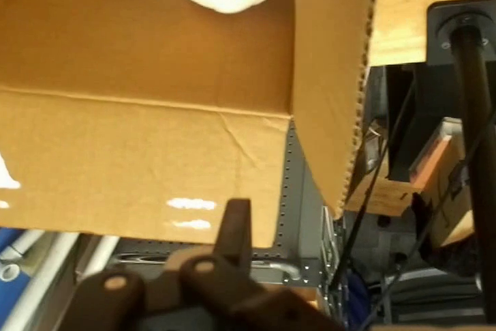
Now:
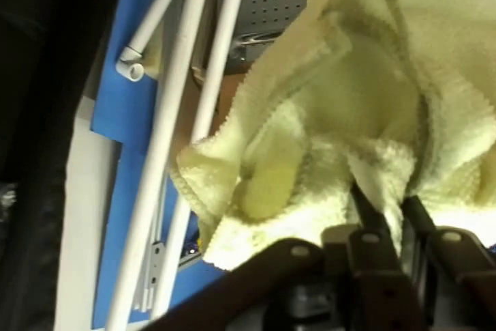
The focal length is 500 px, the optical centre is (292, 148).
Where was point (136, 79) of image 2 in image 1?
[9, 279]
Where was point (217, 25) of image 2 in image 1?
[100, 240]
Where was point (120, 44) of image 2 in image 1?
[2, 242]
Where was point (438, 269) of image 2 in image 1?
on the gripper
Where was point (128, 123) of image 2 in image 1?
out of view
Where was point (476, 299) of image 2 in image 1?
on the gripper
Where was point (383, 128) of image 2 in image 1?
out of view
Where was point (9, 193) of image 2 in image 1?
out of view
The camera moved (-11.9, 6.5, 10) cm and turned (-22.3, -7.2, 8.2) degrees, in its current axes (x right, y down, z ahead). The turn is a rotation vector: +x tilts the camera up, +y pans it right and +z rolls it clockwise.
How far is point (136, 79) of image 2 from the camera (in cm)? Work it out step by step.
Same point in image 1: (9, 279)
Lens distortion: small
Without the rotation = (9, 279) rotated by (22.3, 7.2, -8.2) degrees = (101, 111)
Disparity in x = 101 - 136 = -35 px
Pixels from centre = 101 - 292 = -191 px
Depth = (focal length * move right - pixels from centre * move ahead) / disparity = (500 * (-11.9) - (-191) * 10) / (-35) = (-5950 - (-1910)) / (-35) = -4040 / (-35) = 115.4 cm
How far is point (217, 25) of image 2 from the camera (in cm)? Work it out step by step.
Same point in image 1: (100, 240)
Lens distortion: small
Without the rotation = (100, 240) rotated by (22.3, 7.2, -8.2) degrees = (171, 65)
Disparity in x = 171 - 217 = -46 px
Pixels from centre = 171 - 292 = -121 px
Depth = (focal length * move right - pixels from centre * move ahead) / disparity = (500 * (-11.9) - (-121) * 10) / (-46) = (-5950 - (-1210)) / (-46) = -4740 / (-46) = 103.0 cm
